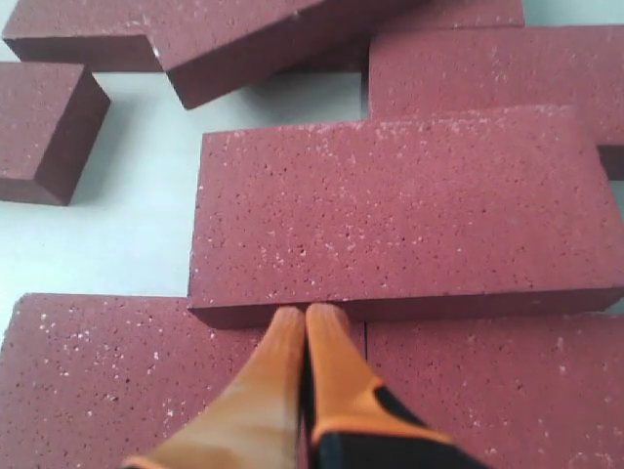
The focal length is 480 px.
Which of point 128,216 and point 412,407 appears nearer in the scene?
point 412,407

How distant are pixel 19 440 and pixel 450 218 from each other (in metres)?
0.289

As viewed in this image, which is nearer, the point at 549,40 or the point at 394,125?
the point at 394,125

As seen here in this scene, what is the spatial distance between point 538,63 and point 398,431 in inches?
14.81

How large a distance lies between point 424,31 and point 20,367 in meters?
0.387

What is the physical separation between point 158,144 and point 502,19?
0.315 metres

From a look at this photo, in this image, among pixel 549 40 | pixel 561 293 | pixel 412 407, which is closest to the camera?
pixel 561 293

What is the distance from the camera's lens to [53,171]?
1.304 ft

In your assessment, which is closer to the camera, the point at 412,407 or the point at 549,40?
the point at 412,407

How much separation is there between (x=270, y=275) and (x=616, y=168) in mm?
276

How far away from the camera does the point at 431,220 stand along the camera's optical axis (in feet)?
0.889

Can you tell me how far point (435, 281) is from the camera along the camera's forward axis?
0.842ft

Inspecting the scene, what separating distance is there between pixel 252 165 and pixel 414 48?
18.5 centimetres

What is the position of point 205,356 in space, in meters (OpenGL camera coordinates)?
(-0.066, -0.076, -0.305)

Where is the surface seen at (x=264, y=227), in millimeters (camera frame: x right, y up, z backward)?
(-28, 4, -281)

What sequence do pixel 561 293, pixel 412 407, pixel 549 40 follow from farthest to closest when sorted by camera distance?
1. pixel 549 40
2. pixel 412 407
3. pixel 561 293

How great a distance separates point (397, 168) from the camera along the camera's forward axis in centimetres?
28.8

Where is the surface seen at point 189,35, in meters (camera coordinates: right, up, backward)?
(-0.091, 0.148, -0.353)

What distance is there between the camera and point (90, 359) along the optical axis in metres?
0.312

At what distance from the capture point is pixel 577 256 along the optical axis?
0.254 metres

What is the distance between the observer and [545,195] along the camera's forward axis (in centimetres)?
27.0

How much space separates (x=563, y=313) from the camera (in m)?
0.289

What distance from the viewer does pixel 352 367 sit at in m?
0.088
